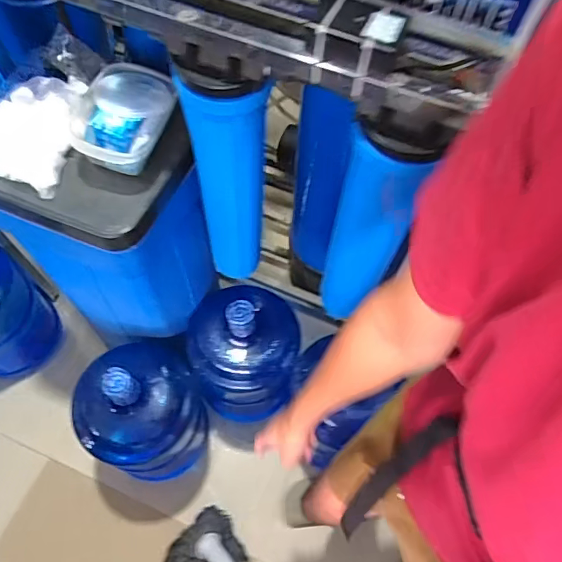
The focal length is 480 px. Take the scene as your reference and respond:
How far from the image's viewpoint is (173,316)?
1.007 m

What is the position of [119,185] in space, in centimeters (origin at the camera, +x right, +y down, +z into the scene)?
(-23.7, -13.9, 71.1)

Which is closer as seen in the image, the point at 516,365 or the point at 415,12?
the point at 516,365

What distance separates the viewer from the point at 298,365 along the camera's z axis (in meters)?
1.076

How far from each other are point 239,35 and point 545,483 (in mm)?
491

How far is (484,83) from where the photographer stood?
0.505 metres

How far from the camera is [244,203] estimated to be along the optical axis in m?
0.907

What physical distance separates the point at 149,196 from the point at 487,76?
1.519ft

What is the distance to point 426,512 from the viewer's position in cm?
54.7

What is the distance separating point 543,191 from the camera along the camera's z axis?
24.7 centimetres

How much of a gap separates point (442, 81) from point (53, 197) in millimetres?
536

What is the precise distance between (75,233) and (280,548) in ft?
3.050

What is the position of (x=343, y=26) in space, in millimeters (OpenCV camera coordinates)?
(62, -250, 475)

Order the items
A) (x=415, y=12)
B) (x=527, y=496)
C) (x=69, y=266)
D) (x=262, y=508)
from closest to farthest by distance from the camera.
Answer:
(x=527, y=496) < (x=415, y=12) < (x=69, y=266) < (x=262, y=508)

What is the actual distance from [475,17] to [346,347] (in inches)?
14.92

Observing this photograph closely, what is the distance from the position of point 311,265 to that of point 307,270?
0.038m

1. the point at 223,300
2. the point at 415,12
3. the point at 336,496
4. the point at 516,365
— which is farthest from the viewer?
the point at 223,300

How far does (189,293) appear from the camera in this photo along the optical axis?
102.5cm

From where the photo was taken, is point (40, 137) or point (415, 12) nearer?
point (415, 12)

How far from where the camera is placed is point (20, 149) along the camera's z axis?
728 millimetres

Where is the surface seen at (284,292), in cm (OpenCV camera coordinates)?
(1.0, 3.2, 141.5)

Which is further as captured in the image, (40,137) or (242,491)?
(242,491)

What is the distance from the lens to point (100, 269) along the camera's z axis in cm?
77.2
